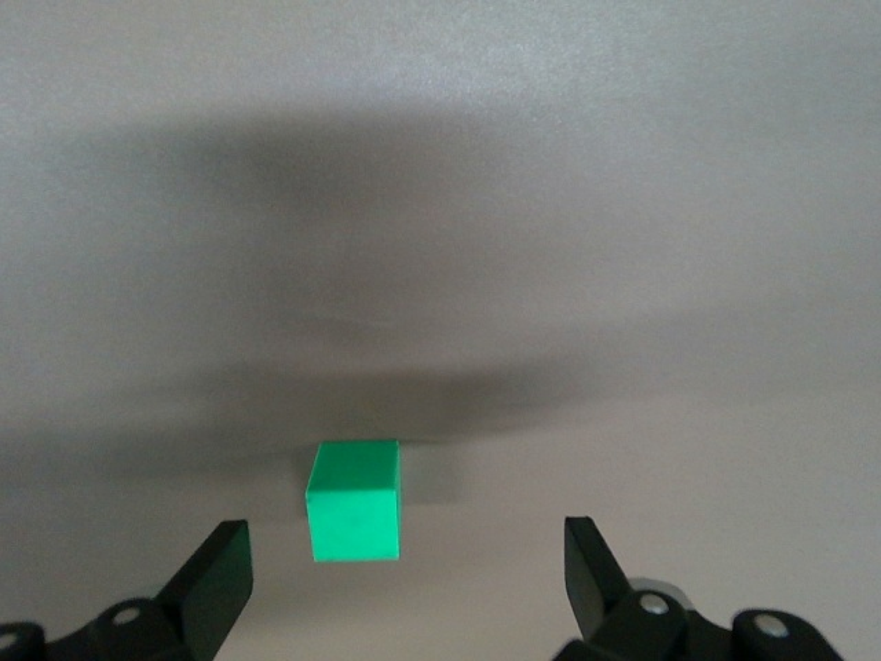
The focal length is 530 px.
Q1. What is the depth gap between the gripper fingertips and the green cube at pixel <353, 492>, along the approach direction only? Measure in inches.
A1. 1.6 inches along the approach axis.

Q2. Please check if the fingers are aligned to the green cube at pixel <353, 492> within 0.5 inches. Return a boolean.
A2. False

